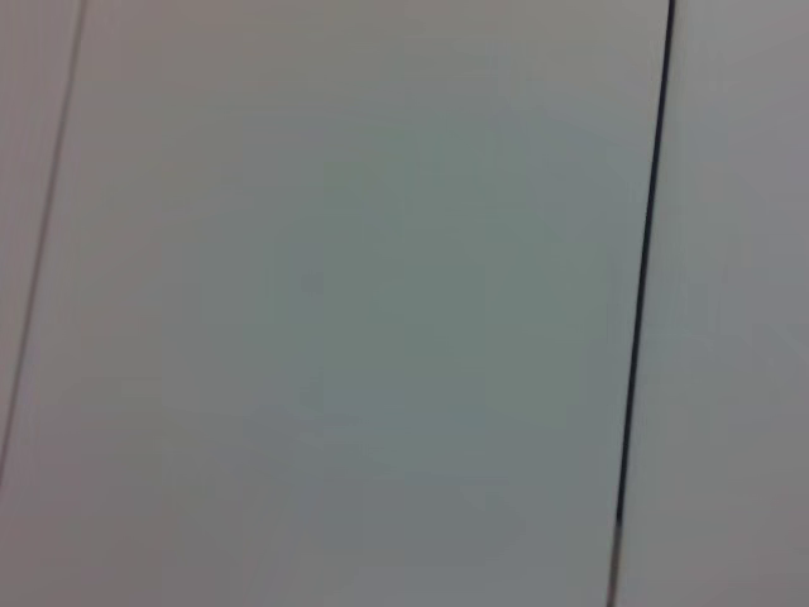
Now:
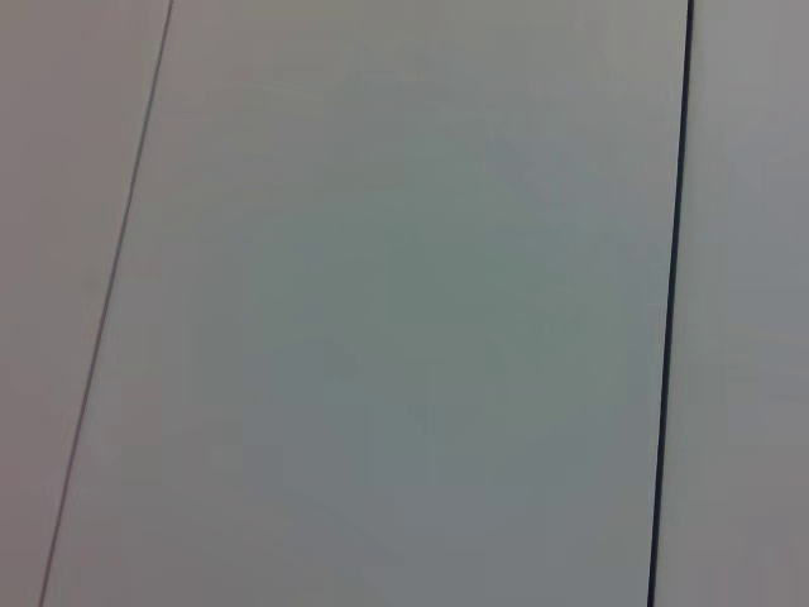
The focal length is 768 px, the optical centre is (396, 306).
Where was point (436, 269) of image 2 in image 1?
[400, 151]
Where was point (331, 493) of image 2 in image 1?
[284, 386]
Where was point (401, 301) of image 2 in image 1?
[361, 185]
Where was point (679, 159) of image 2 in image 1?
[667, 31]
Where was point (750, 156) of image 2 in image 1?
[743, 28]
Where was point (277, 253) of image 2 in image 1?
[227, 130]
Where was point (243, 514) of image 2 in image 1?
[192, 406]
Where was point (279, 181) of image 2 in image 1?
[230, 49]
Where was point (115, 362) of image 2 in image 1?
[54, 246]
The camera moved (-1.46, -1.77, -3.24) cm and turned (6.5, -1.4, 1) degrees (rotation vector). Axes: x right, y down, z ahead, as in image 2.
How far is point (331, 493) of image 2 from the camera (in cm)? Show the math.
Match in image 1: (284, 386)
Lens distortion: small
With the camera's turn undone = (284, 386) rotated by (-6.5, 1.4, -1) degrees = (303, 477)
Disparity in x = 303 - 331 = -28 px
Pixels from centre = 303 - 396 = -93 px
Depth = (focal length * move right - pixels from centre * move ahead) / disparity = (768 * (-1.46) - (-93) * (-3.24)) / (-28) = (-1121.28 - 301.32) / (-28) = -1422.6 / (-28) = 50.8 cm
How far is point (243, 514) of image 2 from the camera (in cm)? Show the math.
Match in image 1: (192, 406)
Lens distortion: small
With the camera's turn undone = (192, 406) rotated by (-6.5, 1.4, -1) degrees = (210, 499)
Disparity in x = 210 - 243 = -33 px
Pixels from centre = 210 - 396 = -186 px
Depth = (focal length * move right - pixels from centre * move ahead) / disparity = (768 * (-1.46) - (-186) * (-3.24)) / (-33) = (-1121.28 - 602.64) / (-33) = -1723.92 / (-33) = 52.2 cm
